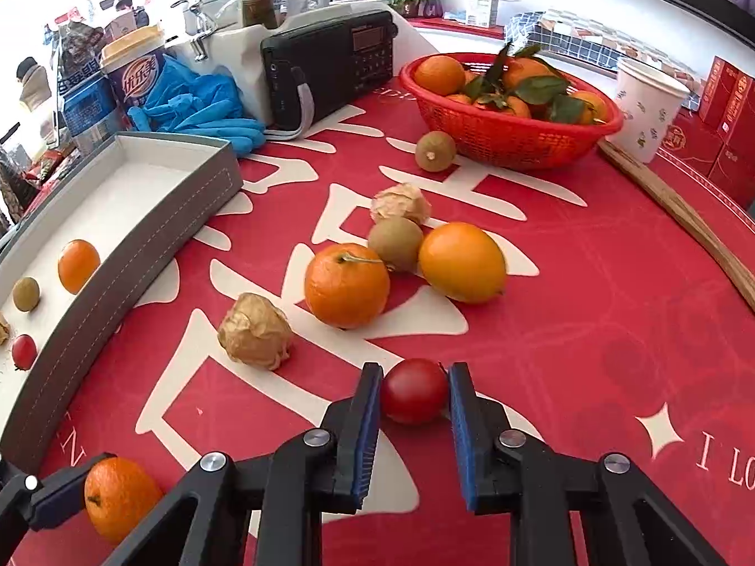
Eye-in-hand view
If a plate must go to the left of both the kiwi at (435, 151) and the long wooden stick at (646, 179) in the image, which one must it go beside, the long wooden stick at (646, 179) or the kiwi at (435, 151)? the kiwi
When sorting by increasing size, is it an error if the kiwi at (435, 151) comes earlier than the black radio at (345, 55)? no
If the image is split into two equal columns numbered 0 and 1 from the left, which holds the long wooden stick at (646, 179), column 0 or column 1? column 1
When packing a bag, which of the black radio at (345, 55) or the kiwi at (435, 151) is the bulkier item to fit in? the black radio
